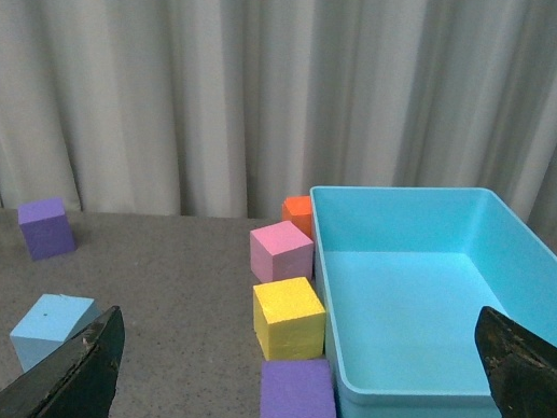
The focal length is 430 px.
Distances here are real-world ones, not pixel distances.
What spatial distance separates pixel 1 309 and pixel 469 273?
0.590 metres

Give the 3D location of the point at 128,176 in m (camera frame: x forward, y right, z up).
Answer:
(0.674, -0.239, 0.052)

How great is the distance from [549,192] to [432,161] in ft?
0.625

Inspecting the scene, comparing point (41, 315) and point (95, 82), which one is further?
point (95, 82)

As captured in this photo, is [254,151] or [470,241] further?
[254,151]

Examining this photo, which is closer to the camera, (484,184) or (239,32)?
(239,32)

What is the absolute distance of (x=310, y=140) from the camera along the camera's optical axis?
0.654 meters

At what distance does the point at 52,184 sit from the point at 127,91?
0.211 m

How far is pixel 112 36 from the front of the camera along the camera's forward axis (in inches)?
22.07

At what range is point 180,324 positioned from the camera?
1.565ft

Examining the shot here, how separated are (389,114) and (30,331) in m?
0.522

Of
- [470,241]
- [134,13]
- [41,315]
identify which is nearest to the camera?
[41,315]

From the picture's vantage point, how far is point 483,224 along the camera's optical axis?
579 mm

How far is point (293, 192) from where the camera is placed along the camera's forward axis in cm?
69.5

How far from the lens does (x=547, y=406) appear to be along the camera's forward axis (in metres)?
0.079

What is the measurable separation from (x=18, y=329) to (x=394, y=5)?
22.53 inches

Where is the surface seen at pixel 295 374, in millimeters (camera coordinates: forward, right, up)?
(350, 14, -137)

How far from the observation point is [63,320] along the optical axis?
38.9 cm

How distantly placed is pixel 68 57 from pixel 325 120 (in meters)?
0.388

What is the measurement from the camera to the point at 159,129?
0.642m

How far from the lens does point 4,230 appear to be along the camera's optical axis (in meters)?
0.642

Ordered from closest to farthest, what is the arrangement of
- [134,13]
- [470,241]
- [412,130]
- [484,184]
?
[134,13]
[470,241]
[412,130]
[484,184]

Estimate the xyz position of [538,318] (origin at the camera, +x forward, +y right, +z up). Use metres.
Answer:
(0.450, 0.267, -0.113)
